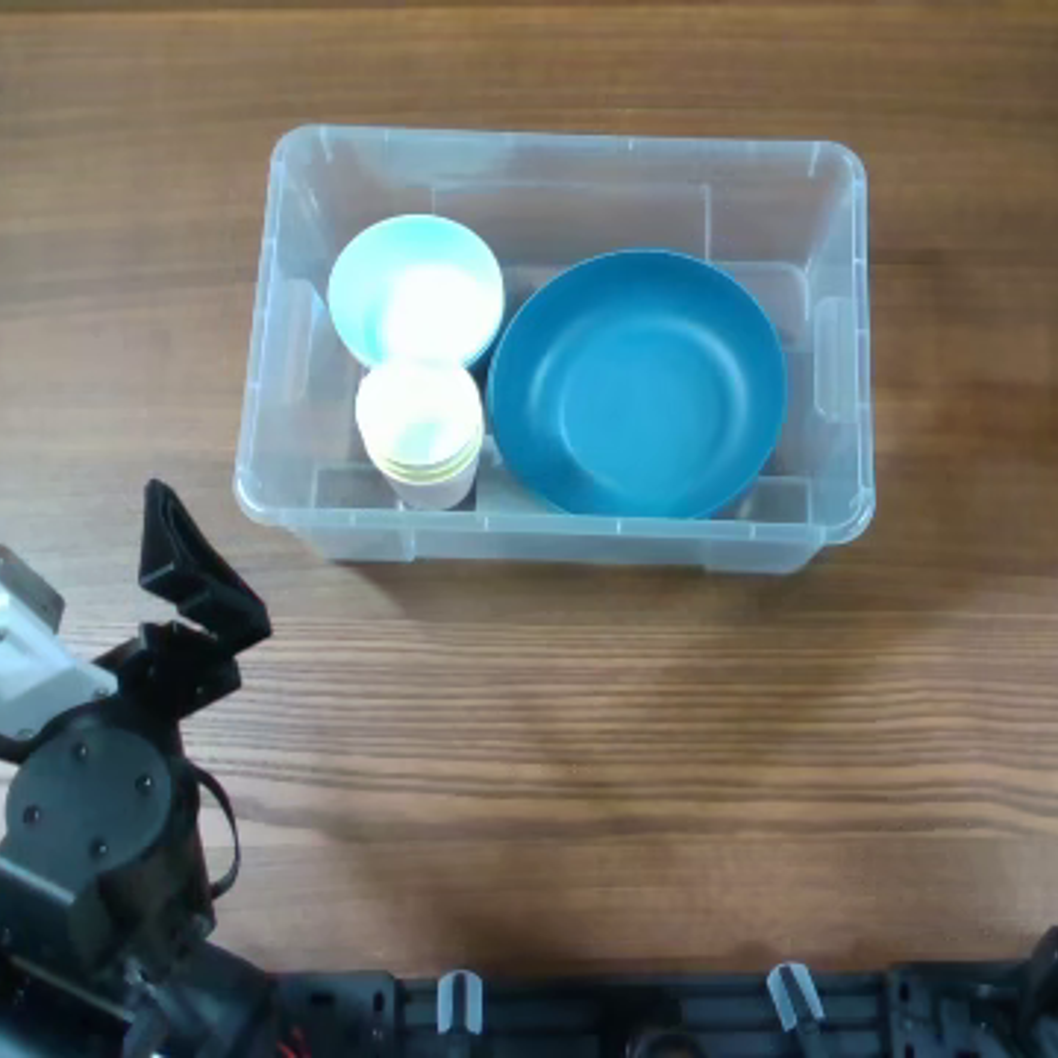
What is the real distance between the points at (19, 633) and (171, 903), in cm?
19.8
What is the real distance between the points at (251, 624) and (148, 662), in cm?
5.4
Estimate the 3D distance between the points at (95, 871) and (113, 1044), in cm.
8.7
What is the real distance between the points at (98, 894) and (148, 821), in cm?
3.2
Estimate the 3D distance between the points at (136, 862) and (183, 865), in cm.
4.3
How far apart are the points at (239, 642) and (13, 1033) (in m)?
0.191
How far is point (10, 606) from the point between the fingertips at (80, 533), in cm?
5.0
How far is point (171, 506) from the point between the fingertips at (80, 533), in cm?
5.6
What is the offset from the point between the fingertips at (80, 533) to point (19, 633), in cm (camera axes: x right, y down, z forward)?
-3.0, 4.8, 0.2
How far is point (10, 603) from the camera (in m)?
0.646
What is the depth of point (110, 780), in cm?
47.6
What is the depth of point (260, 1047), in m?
0.704
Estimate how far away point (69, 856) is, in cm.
45.9
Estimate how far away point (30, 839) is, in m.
0.461
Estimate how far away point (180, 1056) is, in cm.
66.8
